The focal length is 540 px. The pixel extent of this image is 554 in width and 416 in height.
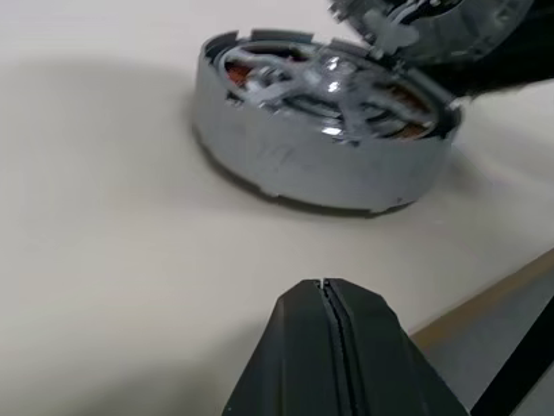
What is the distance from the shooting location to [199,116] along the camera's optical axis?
167mm

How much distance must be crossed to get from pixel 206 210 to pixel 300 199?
0.03m

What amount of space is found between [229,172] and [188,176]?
13mm

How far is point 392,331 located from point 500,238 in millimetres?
112

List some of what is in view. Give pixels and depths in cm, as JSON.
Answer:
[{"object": "spoked rotor", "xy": [333, 77], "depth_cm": 17.2}, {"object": "motor housing", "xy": [306, 162], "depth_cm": 14.5}]

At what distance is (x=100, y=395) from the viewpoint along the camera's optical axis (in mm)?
98

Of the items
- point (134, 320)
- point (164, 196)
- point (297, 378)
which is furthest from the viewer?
point (164, 196)

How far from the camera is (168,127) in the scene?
7.13 inches

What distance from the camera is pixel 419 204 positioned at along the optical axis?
0.18 meters

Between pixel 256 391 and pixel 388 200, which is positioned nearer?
pixel 256 391

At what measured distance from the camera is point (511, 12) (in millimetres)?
143

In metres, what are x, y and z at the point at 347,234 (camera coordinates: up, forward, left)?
(-0.008, 0.159, -0.021)

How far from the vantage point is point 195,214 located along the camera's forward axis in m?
0.15

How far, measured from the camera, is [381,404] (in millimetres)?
60

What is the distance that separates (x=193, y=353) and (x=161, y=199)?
0.06 meters

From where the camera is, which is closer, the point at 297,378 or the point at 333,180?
the point at 297,378

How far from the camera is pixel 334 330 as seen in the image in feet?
0.24

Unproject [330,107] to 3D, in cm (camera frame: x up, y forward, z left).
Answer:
(2.9, 15.6, -1.5)
